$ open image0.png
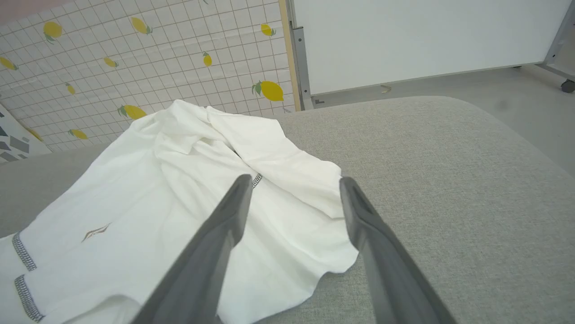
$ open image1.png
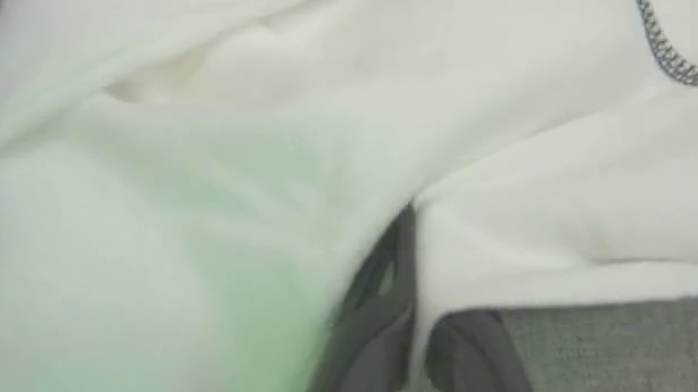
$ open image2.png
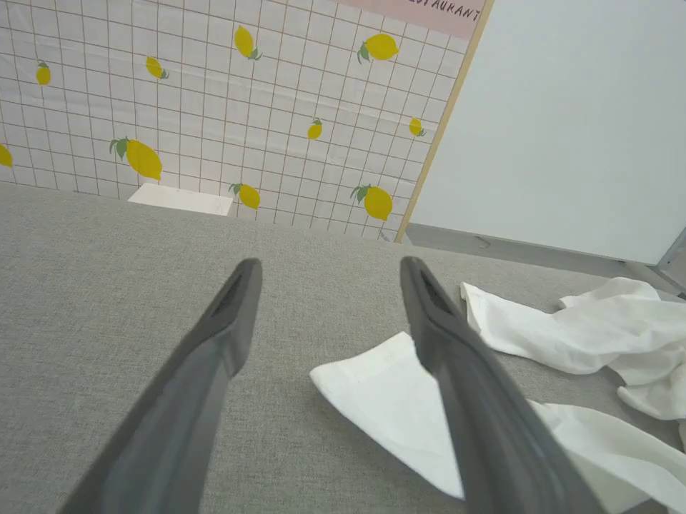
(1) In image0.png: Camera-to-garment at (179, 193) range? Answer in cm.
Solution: 25.3cm or so.
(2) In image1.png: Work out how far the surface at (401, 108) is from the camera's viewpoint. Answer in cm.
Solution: Estimated at 11.0cm.
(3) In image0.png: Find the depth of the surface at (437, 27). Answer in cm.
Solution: That's 88.4cm.
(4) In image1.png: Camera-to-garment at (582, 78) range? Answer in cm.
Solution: Somewhere near 12.2cm.
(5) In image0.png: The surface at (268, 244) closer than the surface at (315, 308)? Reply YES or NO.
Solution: NO
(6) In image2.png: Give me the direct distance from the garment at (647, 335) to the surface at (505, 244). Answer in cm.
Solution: 110.2cm
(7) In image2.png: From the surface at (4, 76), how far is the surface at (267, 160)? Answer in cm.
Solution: They're about 59.0cm apart.
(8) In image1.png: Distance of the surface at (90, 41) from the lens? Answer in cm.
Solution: About 11.5cm.
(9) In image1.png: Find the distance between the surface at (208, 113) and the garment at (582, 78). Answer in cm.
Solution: Close to 8.2cm.
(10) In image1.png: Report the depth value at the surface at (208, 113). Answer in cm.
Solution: Around 11.2cm.
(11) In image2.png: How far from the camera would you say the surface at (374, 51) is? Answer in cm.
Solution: 73.4cm, roughly.
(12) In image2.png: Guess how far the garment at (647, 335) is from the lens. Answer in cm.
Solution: 28.6cm from the camera.
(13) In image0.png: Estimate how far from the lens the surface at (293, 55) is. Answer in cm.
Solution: Depth: 79.1cm.
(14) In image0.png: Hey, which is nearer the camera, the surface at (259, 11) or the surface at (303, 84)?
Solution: The surface at (259, 11) is nearer.
